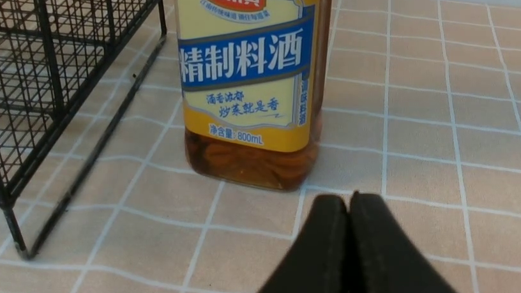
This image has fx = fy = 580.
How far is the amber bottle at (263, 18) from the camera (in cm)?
30.5
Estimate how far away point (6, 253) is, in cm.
29.9
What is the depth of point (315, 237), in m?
0.095
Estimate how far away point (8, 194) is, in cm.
26.7
